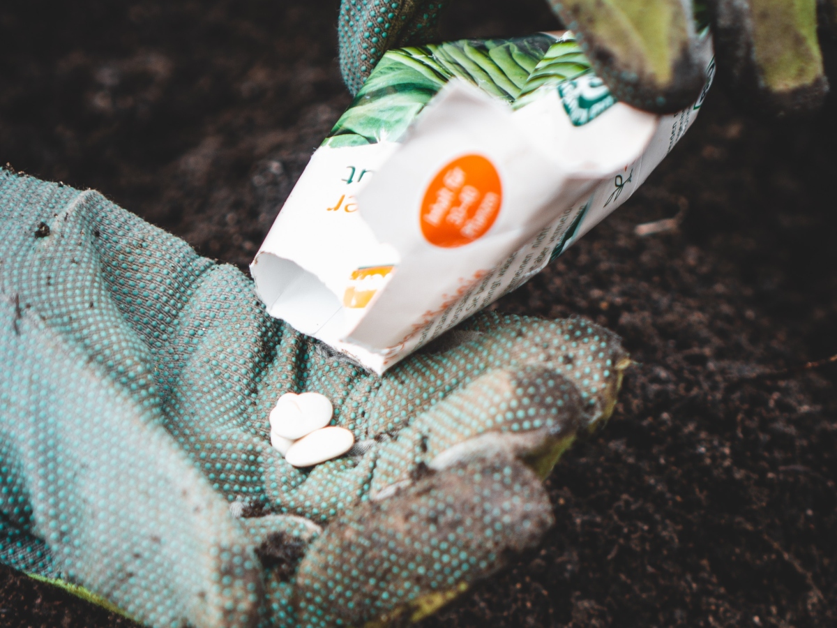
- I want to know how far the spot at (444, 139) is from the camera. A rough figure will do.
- 14 cm
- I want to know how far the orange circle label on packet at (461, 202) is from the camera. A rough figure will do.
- 14 cm
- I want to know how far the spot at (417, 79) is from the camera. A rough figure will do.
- 18 cm
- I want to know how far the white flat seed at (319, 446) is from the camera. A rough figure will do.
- 17 cm
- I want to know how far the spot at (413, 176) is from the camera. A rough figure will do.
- 14 cm
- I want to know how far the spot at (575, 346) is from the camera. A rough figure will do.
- 15 cm
